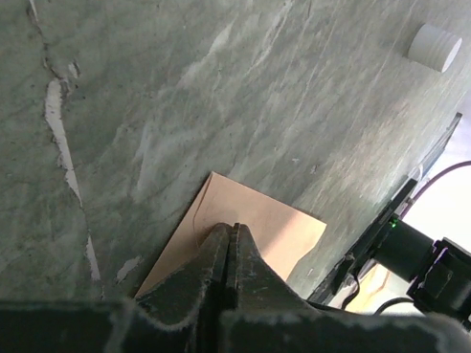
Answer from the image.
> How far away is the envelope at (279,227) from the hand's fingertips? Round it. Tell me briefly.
The separation between the fingertips and the envelope at (279,227) measures 6 cm.
